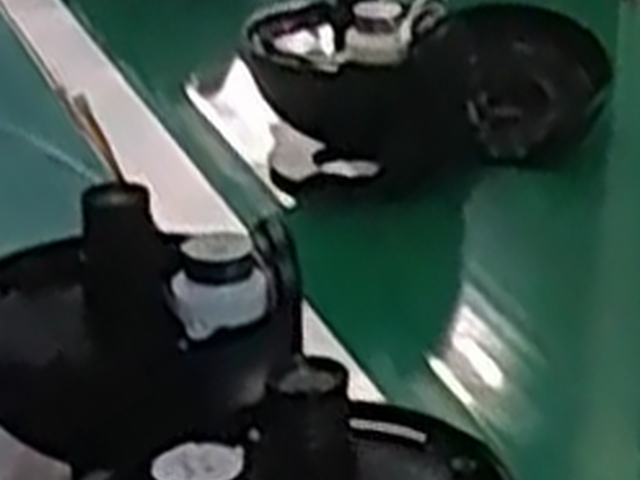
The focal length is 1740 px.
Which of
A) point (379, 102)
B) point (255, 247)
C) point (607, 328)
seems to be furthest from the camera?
point (607, 328)

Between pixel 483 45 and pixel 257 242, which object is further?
pixel 483 45

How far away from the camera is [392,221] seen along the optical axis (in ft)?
2.966

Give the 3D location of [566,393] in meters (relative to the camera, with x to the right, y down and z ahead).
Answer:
(0.208, 0.129, 1.460)

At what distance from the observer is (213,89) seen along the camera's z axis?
1.315 meters

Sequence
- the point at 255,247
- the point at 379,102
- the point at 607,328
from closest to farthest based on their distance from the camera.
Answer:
the point at 255,247
the point at 379,102
the point at 607,328

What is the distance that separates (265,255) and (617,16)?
0.730 m

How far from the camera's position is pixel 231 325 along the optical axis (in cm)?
59.0

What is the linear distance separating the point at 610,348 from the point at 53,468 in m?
0.875

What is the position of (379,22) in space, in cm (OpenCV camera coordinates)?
(2.9, -10.4, 84.0)

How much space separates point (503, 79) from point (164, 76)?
418 millimetres

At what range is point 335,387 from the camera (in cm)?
47.5

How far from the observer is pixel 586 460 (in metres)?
1.467

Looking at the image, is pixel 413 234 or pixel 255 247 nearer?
pixel 255 247

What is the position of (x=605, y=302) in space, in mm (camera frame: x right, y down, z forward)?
(234, 51, 1419)

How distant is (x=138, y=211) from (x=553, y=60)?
15.93 inches

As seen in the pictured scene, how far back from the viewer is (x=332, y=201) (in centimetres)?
90.8

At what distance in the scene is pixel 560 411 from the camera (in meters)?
1.468

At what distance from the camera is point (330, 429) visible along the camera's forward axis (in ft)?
1.573

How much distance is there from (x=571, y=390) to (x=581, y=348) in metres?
0.039

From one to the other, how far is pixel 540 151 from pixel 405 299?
0.107 meters

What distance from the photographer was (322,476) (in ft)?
1.582

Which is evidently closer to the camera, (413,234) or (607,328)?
(413,234)
